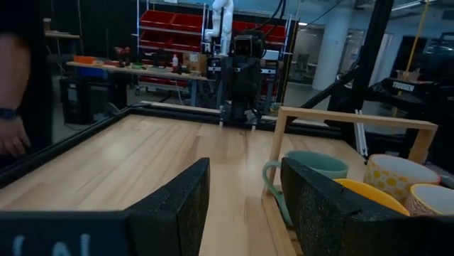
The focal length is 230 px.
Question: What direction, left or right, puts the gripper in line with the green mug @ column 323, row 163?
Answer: right

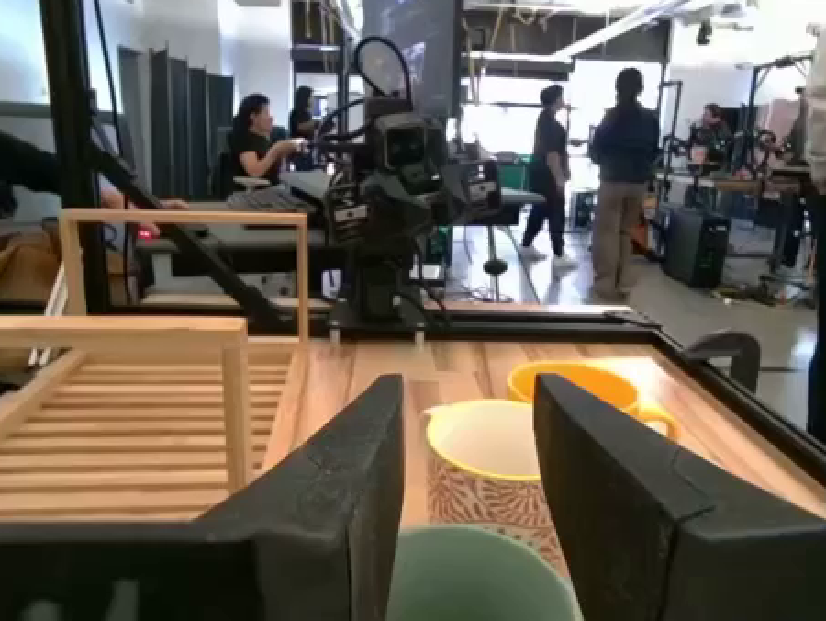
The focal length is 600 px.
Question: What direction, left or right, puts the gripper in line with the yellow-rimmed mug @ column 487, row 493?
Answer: right

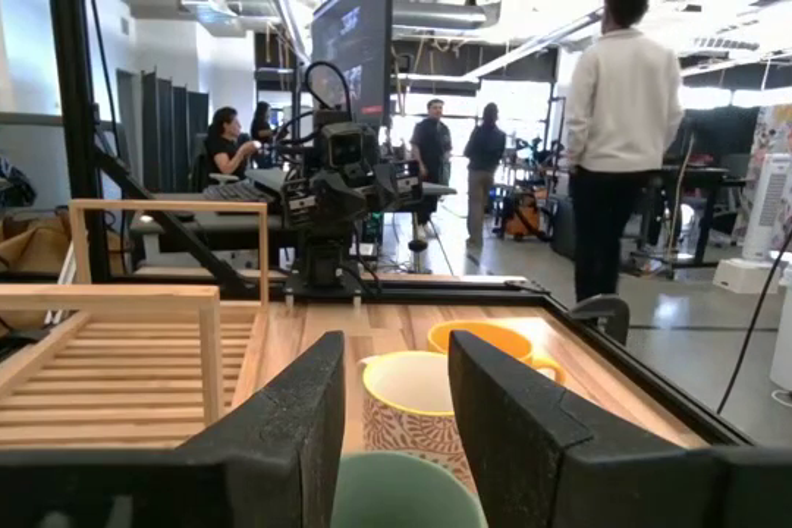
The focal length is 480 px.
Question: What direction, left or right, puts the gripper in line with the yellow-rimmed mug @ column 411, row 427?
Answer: right

